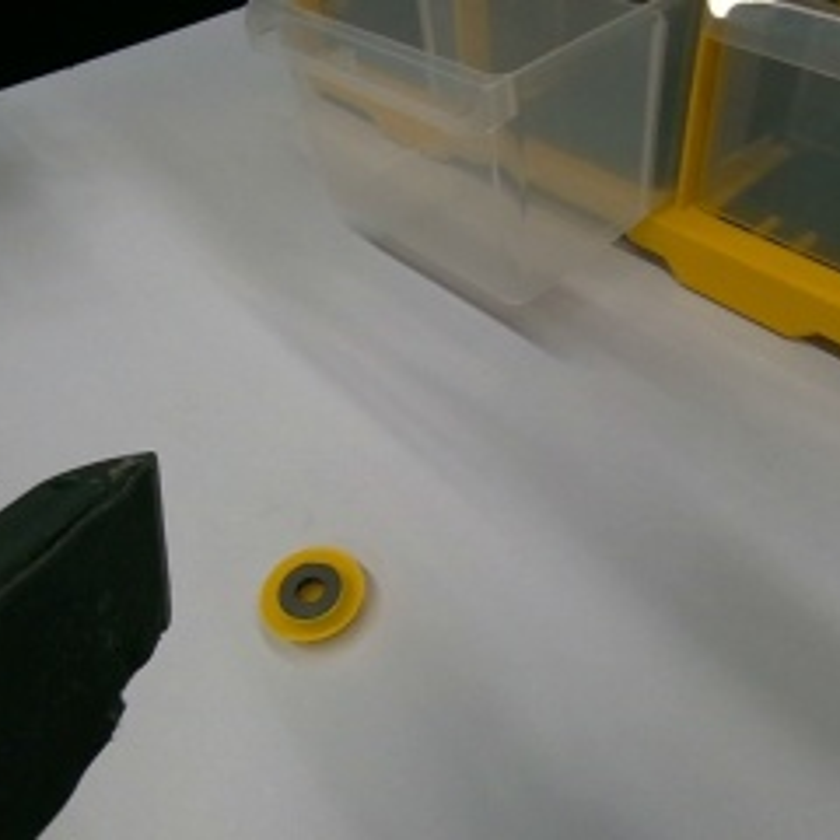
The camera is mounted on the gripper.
The width across the small yellow wheel at (316, 582) works out to 29 millimeters.
